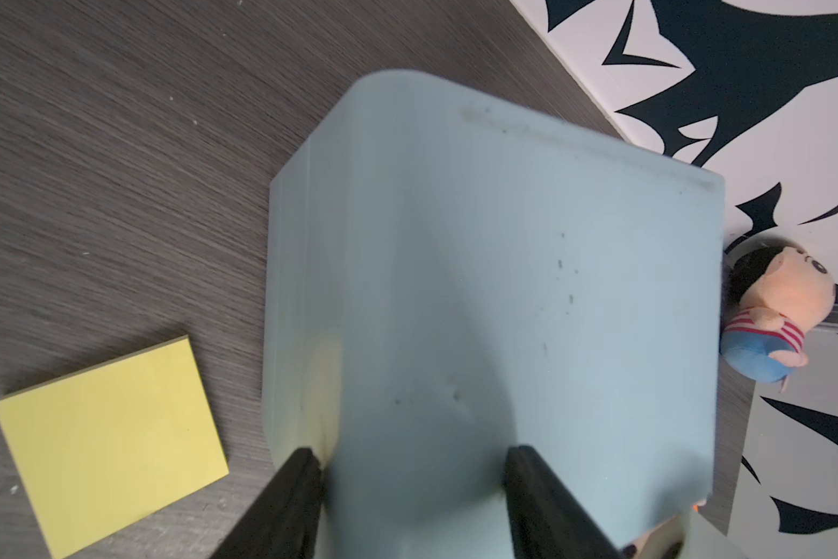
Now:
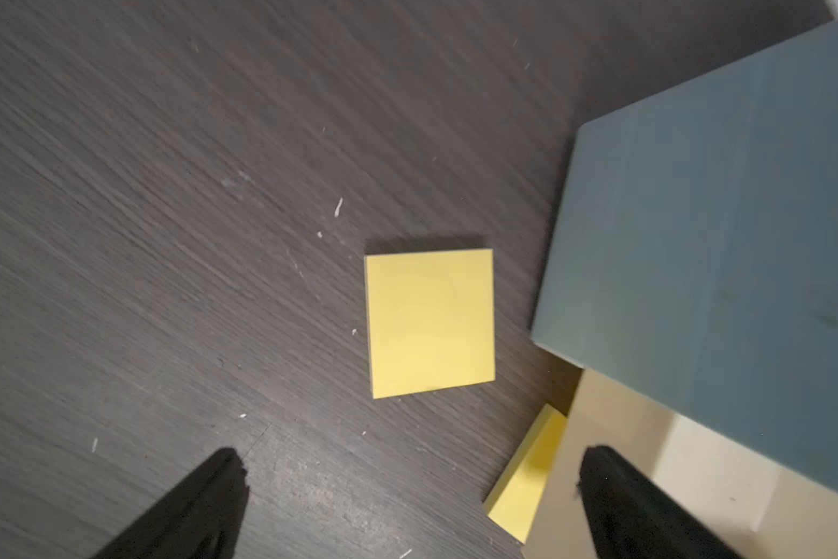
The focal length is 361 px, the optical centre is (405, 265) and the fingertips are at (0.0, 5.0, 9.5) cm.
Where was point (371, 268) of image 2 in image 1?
[6, 414]
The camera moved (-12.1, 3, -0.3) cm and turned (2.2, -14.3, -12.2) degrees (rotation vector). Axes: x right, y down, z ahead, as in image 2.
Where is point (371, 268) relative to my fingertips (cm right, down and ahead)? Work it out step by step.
In image 1: (6, 414)
Lens distortion: small
Corrected for the turn = (6, 414) rotated by (-2.2, 14.3, 12.2) degrees = (145, 335)
Shift in x = 145 - 371 = -226 px
Pixels from centre = 145 - 405 = -260 px
Depth = (focal length * move right - pixels from centre * move ahead) / shift = (361 * (-12.1) - (-260) * (-0.3)) / (-226) = (-4368.1 - 78) / (-226) = -4446.1 / (-226) = 19.7 cm
Right of the camera = (x - centre x) * depth / focal length = (371 - 405) * 19.7 / 361 = -1.9 cm
Down from the camera = (y - centre y) * depth / focal length = (268 - 265) * 19.7 / 361 = 0.2 cm
Offset = (right, down, depth) - fingertips = (-1.9, 0.2, 19.7) - (0.0, 5.0, 9.5) = (-1.9, -4.8, 10.2) cm
Between the fingers? no
